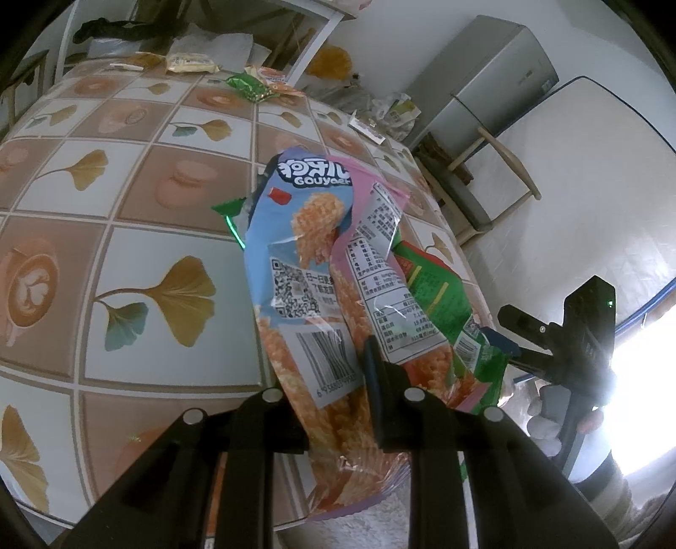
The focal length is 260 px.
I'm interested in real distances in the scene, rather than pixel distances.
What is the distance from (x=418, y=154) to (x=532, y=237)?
80.7cm

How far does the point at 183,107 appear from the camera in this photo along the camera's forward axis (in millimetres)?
202

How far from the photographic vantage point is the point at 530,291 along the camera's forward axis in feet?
3.57

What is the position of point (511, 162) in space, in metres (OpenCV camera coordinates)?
(0.794, -0.554, 0.899)

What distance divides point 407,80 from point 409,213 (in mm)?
2090

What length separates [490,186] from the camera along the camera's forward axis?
1383 mm

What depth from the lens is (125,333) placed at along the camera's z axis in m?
0.09

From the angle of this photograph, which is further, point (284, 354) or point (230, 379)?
point (230, 379)

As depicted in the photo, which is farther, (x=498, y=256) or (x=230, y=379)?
(x=498, y=256)

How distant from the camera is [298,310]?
4.07 inches

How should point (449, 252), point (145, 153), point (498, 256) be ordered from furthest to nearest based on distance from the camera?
point (498, 256) > point (449, 252) > point (145, 153)

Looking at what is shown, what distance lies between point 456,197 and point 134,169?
0.98 meters

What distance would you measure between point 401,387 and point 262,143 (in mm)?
256

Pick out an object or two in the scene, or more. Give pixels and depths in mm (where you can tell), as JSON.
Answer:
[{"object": "desk", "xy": [140, 177], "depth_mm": 134}, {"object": "wrappers", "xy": [338, 262]}, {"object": "green packet", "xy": [249, 87], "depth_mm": 267}]

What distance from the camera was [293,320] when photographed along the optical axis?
10.0 centimetres

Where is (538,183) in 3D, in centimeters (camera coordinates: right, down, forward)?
(117.2, -58.9, 110.0)

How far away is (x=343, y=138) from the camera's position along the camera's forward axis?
363 mm

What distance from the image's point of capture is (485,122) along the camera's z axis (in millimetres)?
1386
